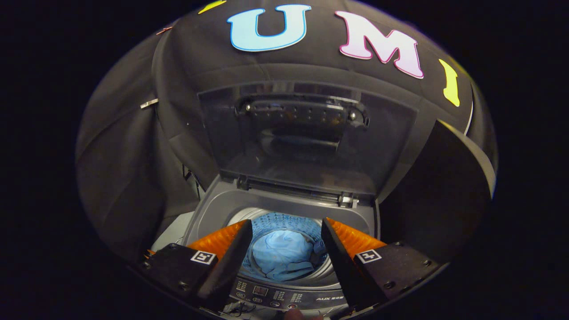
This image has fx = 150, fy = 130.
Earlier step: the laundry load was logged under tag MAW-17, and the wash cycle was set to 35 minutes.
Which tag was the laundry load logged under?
The laundry load was logged under tag MAW-17.

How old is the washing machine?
I can't tell the washing machine's age from this photo.

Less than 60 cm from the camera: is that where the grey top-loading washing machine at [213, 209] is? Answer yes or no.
yes

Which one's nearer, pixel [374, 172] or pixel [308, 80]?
pixel [374, 172]

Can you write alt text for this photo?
A two-jawed gripper reaches toward blue fabric in an open top-loading washing machine, with colourful letters on the dark cloth behind it.

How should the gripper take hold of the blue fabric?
Pinch a fold and lift gently.

